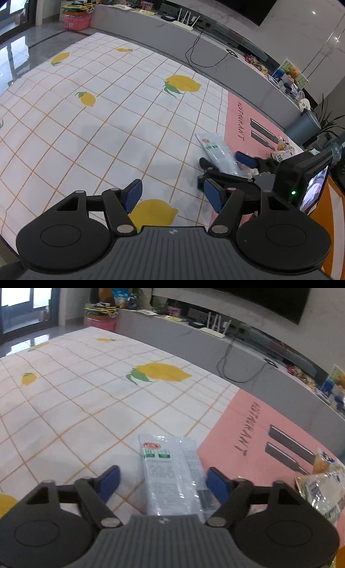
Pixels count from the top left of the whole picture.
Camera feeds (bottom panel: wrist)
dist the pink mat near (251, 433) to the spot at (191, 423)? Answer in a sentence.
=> It comes to 3.7 inches.
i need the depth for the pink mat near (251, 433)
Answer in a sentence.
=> The camera is 9.6 inches from the pink mat near (251, 433).
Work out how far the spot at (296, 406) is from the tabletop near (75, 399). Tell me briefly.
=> Estimated: 52.1 inches.
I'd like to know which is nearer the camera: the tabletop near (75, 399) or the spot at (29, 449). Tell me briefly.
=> Going with the spot at (29, 449).
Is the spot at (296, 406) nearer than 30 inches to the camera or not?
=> nope
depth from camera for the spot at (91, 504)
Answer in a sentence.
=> The camera is 2.5 inches from the spot at (91, 504).
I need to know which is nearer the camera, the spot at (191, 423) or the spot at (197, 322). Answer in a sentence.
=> That's the spot at (191, 423).
